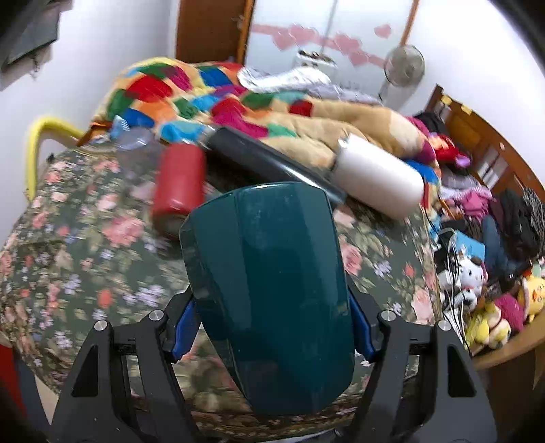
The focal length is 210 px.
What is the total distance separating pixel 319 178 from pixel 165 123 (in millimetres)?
479

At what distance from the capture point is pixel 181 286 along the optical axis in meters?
0.19

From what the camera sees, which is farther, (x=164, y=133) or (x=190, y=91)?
(x=190, y=91)

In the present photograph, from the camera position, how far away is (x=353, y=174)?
25.8 cm

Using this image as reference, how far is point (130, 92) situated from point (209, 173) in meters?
0.54

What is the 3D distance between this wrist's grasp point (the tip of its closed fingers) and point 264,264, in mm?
63

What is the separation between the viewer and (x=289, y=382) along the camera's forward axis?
2.63 inches

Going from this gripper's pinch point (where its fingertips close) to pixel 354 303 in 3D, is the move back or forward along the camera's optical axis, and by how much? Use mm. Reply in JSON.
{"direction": "back", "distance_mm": 42}

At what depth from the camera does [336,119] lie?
0.62 m

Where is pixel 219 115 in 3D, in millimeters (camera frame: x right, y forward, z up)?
(-148, 516, 287)

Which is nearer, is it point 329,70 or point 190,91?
point 190,91

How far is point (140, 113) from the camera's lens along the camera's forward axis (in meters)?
0.46

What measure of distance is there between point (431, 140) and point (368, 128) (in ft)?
1.85

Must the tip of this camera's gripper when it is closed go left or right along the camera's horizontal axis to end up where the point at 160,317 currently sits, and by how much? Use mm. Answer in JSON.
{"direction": "left", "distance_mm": 48}

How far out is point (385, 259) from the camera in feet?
0.83

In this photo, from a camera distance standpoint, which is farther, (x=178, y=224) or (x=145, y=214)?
(x=145, y=214)

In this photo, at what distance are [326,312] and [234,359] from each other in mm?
43

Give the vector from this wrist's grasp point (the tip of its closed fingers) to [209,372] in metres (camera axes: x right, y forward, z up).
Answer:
(-0.057, 0.017, -0.104)

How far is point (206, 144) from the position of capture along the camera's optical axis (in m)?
0.25

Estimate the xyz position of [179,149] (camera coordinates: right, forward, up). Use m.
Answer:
(-0.112, 0.223, 0.085)

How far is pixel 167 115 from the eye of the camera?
508mm

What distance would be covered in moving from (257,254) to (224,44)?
2.81 meters

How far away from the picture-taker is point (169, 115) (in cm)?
51.3

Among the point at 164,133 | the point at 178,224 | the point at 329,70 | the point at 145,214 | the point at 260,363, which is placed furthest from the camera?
the point at 329,70

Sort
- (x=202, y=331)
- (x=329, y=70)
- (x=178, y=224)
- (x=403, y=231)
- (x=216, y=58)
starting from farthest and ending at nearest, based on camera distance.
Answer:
(x=216, y=58) → (x=329, y=70) → (x=403, y=231) → (x=178, y=224) → (x=202, y=331)

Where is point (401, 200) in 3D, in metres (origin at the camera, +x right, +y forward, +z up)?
(0.175, 0.247, 0.027)

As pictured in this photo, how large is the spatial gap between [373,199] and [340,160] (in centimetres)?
7.3
